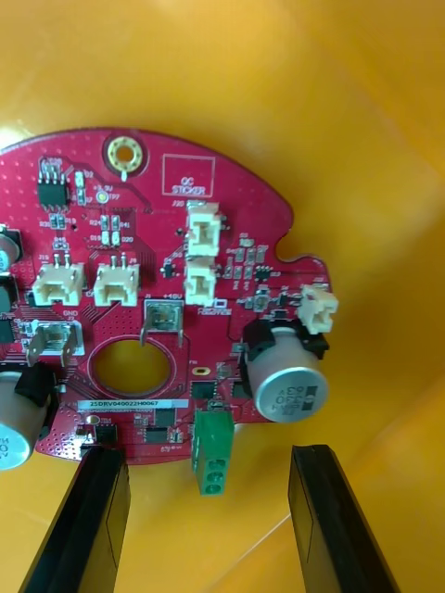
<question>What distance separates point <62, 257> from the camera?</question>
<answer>roughly 0.072m</answer>
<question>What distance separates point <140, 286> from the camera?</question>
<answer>roughly 0.076m</answer>
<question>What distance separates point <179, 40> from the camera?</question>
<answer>roughly 0.073m</answer>
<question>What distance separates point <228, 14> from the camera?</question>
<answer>roughly 0.072m</answer>
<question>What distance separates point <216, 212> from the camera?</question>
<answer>roughly 0.068m</answer>
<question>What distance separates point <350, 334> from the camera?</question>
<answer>roughly 0.100m</answer>
